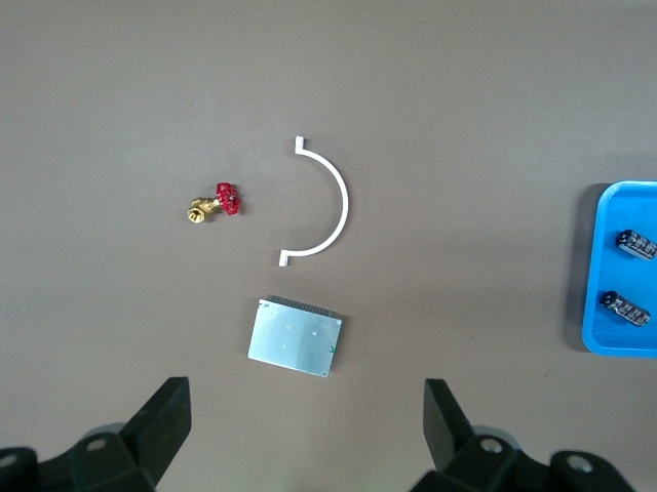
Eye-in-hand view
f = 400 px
### Which side of the dark electrolytic capacitor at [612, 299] do I nudge, left or right, so it ends up farther from the middle of the image?
left

### To centre the dark electrolytic capacitor in the shot, which way should the camera pan, left or right?
right

